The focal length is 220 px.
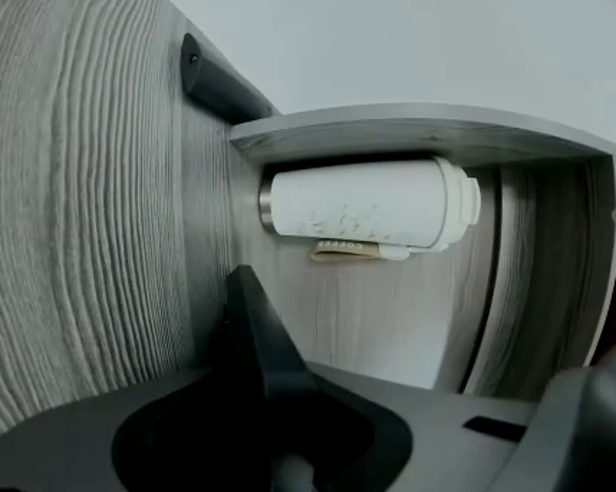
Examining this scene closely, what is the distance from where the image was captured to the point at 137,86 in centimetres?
6.5

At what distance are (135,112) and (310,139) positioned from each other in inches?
4.90

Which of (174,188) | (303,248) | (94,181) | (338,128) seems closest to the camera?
(94,181)

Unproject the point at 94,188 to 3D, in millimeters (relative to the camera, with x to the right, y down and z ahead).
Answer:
(-73, -23, 52)

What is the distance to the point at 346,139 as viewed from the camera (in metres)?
0.167

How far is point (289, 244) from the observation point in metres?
0.289

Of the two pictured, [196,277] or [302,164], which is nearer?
[196,277]

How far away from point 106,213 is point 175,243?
1.62 inches

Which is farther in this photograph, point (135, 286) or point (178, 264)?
point (178, 264)

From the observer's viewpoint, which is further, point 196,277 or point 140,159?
point 196,277

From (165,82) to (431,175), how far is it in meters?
0.200

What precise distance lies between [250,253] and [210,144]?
0.102 metres

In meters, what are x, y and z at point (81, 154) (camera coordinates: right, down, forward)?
(-0.075, -0.035, 0.046)

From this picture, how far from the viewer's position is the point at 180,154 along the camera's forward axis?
0.319ft

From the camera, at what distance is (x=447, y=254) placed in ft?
0.858

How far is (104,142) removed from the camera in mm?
54

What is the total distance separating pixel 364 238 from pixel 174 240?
172 millimetres

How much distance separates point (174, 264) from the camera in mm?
95

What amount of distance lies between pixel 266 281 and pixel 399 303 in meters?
0.175

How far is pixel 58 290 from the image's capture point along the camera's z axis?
1.51 inches

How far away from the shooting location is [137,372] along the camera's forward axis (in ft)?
0.216

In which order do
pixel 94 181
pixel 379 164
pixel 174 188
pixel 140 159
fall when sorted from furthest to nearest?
pixel 379 164, pixel 174 188, pixel 140 159, pixel 94 181

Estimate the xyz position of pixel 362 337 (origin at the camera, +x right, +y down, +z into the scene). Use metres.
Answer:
(0.079, 0.125, 0.291)
